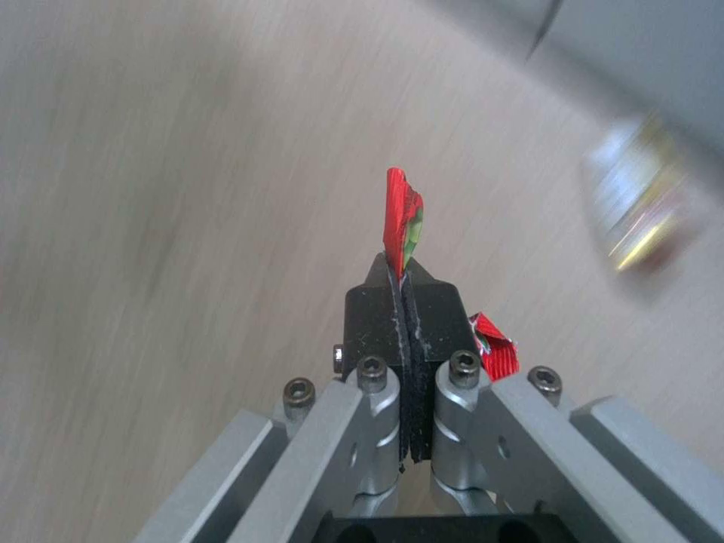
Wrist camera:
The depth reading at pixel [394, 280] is 127 mm.
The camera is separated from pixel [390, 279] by 126 mm.
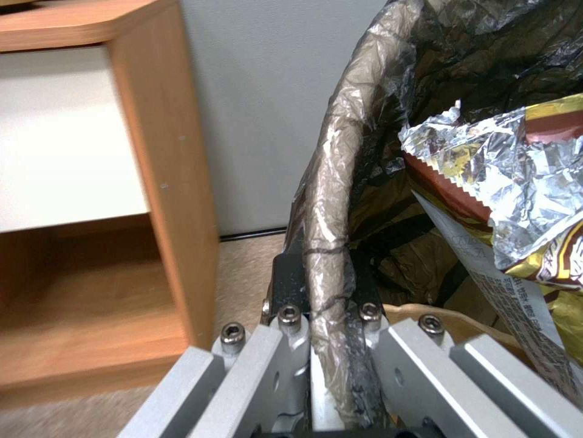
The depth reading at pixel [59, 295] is 559 mm.
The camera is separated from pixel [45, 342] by 494 mm.
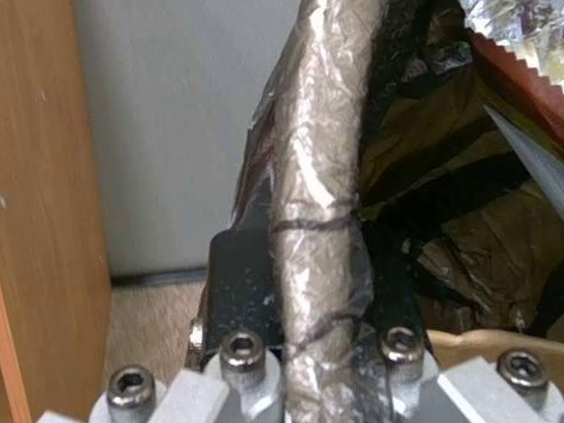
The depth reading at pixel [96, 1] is 555 mm.
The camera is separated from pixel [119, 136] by 639 mm.
